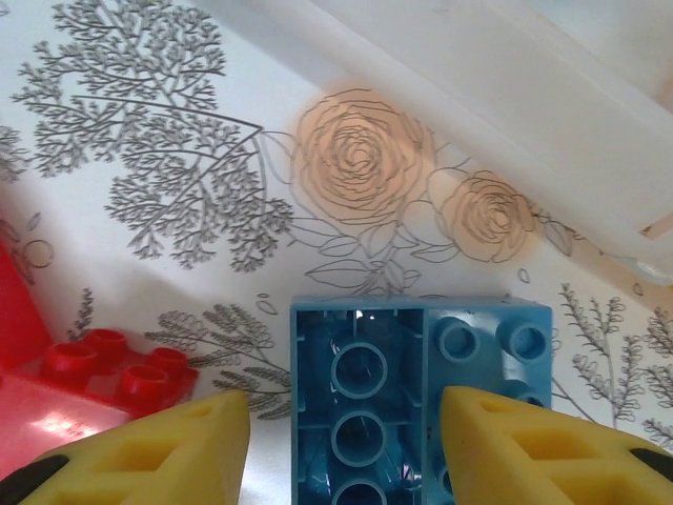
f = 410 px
Depth aside, aligning with the blue brick seen at (421, 389) needs a move of 1.8 centimetres right and 0.2 centimetres up.
From the lens, the blue brick seen at (421, 389) is about 9.6 centimetres away.
